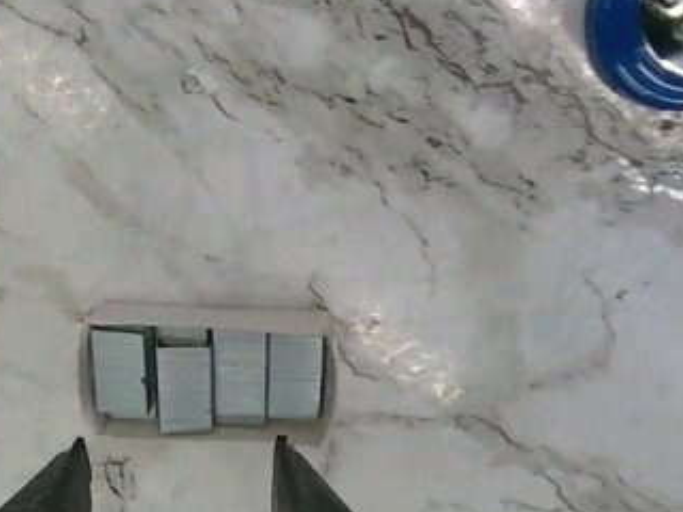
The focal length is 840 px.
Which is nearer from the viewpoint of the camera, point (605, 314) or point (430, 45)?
point (430, 45)

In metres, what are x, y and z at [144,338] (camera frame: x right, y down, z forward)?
(-0.044, 0.018, 0.183)

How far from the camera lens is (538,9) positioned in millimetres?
173

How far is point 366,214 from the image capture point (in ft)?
0.611

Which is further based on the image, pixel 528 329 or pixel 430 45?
pixel 528 329

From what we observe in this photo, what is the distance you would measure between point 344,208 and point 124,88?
5.3 cm

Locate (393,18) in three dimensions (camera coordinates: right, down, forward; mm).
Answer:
(9, -46, 173)

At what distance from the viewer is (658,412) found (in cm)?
20.4

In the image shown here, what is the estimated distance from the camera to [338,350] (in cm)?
19.8

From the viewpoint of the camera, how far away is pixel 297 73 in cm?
17.6

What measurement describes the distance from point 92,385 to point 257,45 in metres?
0.084

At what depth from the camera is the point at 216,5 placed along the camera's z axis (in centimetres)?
17.1

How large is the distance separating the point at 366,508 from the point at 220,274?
7.4 centimetres

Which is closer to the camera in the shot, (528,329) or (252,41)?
(252,41)

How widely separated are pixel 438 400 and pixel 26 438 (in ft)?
0.344

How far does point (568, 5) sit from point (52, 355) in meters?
0.135

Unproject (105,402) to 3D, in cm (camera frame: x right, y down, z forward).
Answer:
(-5.5, 3.4, 18.8)

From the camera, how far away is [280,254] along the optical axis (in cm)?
18.9

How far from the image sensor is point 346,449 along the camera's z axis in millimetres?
207

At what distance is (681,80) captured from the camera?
0.558ft

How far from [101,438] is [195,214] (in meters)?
0.066
